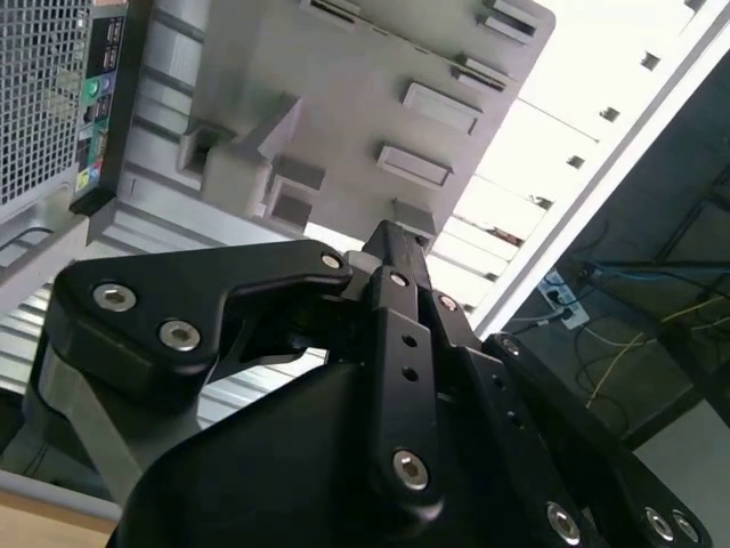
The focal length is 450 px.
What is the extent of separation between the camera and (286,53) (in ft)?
1.018

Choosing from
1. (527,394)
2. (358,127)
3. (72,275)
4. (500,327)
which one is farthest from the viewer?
(500,327)

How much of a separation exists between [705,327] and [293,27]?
158.3 centimetres

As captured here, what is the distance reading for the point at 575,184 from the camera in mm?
360

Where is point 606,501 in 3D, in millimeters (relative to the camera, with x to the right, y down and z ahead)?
(47, 45, 87)

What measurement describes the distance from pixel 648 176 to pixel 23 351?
1337mm

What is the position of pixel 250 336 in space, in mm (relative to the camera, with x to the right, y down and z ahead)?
(-26, 15, 105)

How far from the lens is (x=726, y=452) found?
4.589 feet

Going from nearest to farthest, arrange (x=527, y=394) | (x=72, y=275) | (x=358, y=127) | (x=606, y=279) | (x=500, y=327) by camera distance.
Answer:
(x=72, y=275)
(x=527, y=394)
(x=358, y=127)
(x=500, y=327)
(x=606, y=279)

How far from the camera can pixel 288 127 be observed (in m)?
0.313

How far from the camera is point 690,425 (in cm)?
152.5

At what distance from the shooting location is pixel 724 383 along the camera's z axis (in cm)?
119.5

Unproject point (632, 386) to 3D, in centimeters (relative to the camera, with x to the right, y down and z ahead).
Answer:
(93.1, 40.0, 154.8)

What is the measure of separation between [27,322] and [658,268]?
1.354 m

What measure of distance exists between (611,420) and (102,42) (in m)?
1.877

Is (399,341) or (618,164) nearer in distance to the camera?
(399,341)

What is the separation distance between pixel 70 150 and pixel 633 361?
5.433ft

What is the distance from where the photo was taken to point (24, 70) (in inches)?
8.84

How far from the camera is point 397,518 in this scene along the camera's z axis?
6.0cm

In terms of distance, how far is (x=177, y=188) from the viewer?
14.79 inches

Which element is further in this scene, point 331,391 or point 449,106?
point 449,106

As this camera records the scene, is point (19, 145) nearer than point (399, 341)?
No

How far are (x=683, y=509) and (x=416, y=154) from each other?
0.289m
